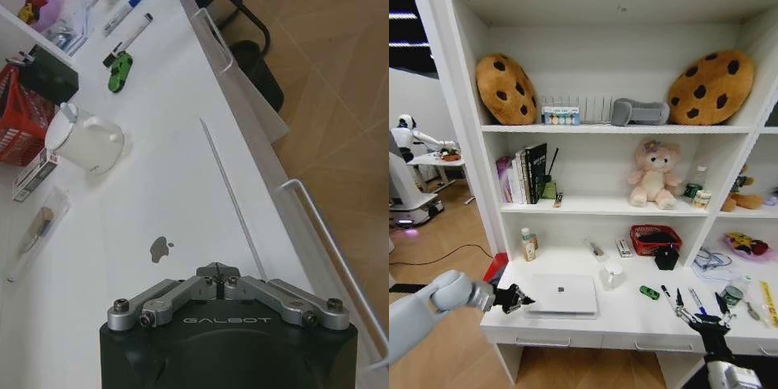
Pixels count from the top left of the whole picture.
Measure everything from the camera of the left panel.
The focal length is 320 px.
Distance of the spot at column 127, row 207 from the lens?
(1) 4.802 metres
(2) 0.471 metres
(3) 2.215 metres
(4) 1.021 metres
2
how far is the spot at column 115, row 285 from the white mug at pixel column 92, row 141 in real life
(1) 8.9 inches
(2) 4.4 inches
1
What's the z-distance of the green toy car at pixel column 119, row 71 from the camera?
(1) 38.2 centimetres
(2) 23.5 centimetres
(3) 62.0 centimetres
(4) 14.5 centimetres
3
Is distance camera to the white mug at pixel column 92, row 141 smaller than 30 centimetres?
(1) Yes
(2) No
2
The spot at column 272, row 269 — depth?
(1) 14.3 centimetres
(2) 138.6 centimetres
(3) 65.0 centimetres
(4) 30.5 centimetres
4
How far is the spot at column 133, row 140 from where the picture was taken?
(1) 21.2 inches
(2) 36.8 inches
1
